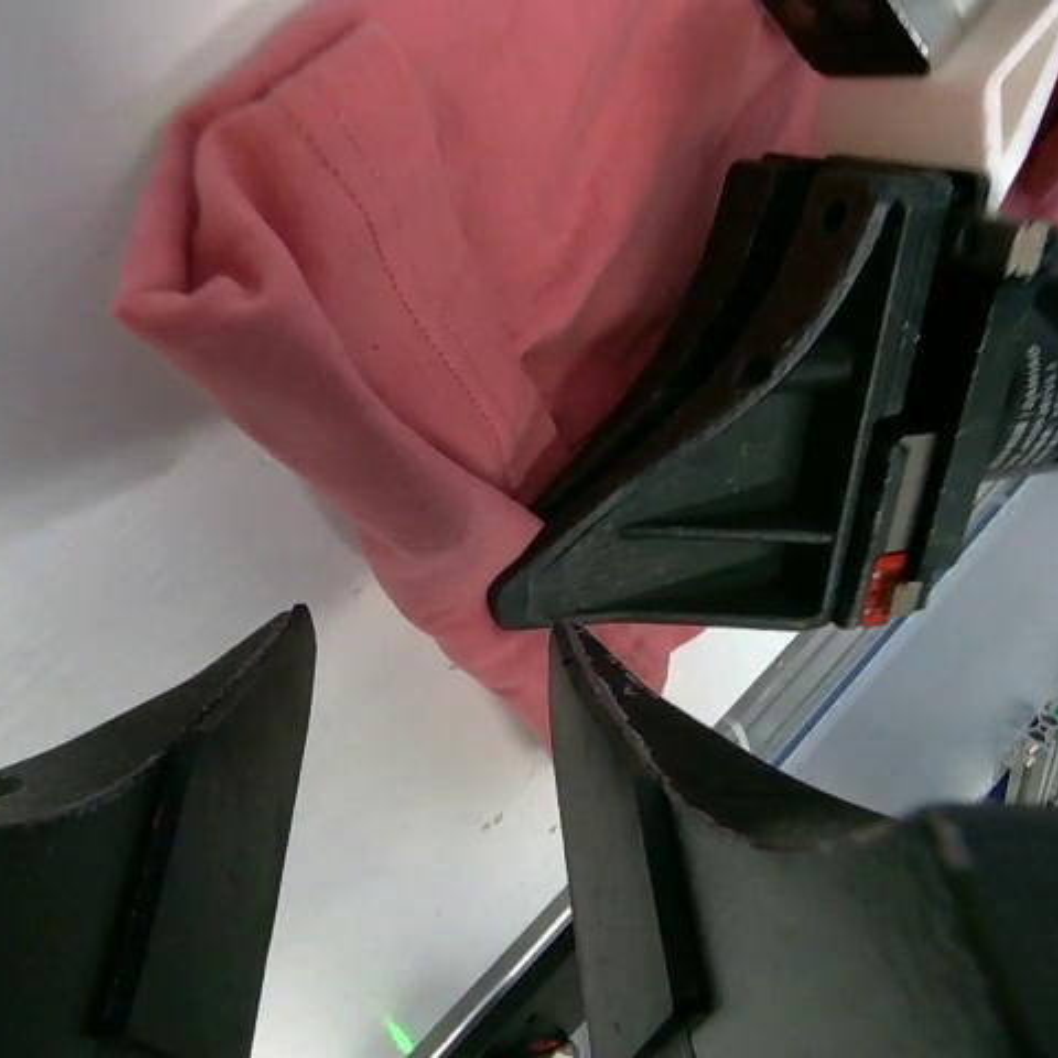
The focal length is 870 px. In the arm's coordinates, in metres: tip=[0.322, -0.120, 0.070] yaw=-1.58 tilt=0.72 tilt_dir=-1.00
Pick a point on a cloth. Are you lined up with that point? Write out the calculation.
Cloth: pixel (419, 236)
Where the gripper would land if lowered straight down: (272, 500)
Error right in the image ≈ 0.025 m
Error up in the image ≈ 0.057 m
Image right, in the arm's axes = (cos(yaw), sin(yaw)) = (cos(-1.58), sin(-1.58)) = (-0.009, -1.000)
Image up, in the arm's axes = (-sin(yaw), cos(yaw)) = (1.000, -0.009)
Move = error right · image right + error up · image up = 0.025 · (-0.009, -1.000) + 0.057 · (1.000, -0.009) = (0.057, -0.026) m
Goal = tip + move = (0.322, -0.120) + (0.057, -0.026) = (0.379, -0.146) m
Length of the move = √(0.057² + (-0.026)²) = 0.063 m
Lined up (within 0.02 m)? 0.063 ≥ 0.02, so no
